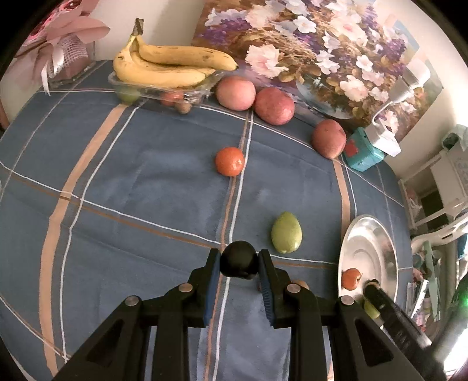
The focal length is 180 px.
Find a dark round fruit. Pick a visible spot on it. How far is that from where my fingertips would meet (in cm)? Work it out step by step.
Where the fingertips would meet: pixel (236, 252), depth ≈ 13.1 cm
Dark round fruit: pixel (238, 265), depth ≈ 10.7 cm
Ahead = object depth - fingertip depth = 10.7 - 13.1 = -2.4 cm
Right of the fingertips ≈ 0.2 cm
Down from the fingertips ≈ 0.2 cm
Total distance = sqrt(ahead^2 + right^2 + down^2) = sqrt((-2.4)^2 + 0.2^2 + 0.2^2) = 2.4 cm
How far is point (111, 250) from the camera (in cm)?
15.5
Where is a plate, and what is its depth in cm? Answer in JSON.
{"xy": [368, 240], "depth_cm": 28.7}
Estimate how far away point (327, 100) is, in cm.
30.4
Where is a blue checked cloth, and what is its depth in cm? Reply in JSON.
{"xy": [146, 182], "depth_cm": 19.7}
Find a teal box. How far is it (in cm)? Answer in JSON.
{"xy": [363, 152], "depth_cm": 31.0}
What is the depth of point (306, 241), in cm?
23.7
